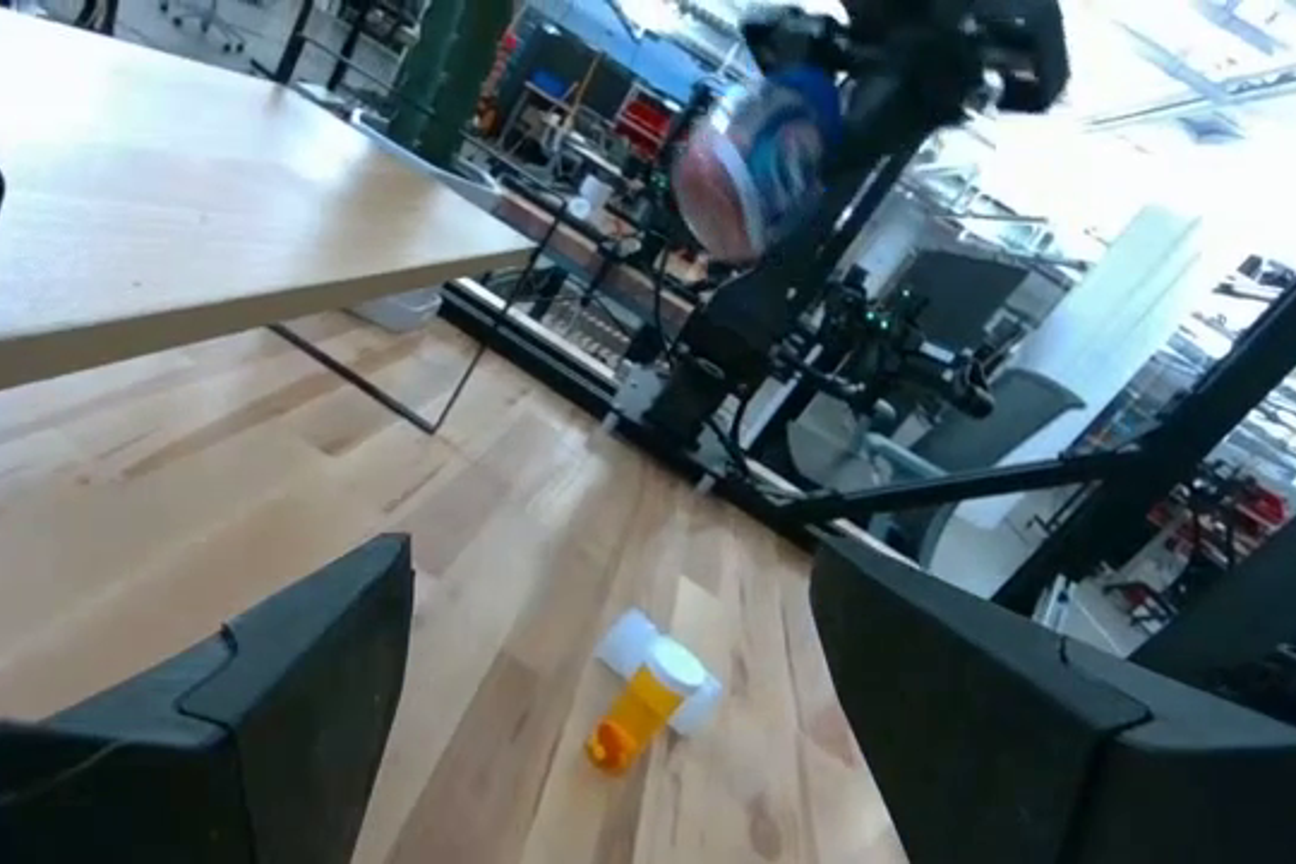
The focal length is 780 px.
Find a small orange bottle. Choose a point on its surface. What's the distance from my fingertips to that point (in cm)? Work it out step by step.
Where the fingertips would meet: at (632, 575), depth ~ 11.0 cm
Small orange bottle: at (668, 680), depth ~ 32.3 cm
Ahead = object depth - fingertip depth = 32.3 - 11.0 = 21.3 cm
Right of the fingertips ~ 3.5 cm
Down from the fingertips ~ 8.1 cm
Straight-line distance = sqrt(ahead**2 + right**2 + down**2) = sqrt(21.3**2 + 3.5**2 + 8.1**2) = 23.1 cm
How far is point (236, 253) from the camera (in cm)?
21.4
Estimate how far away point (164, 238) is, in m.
0.199
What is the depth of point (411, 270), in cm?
29.6
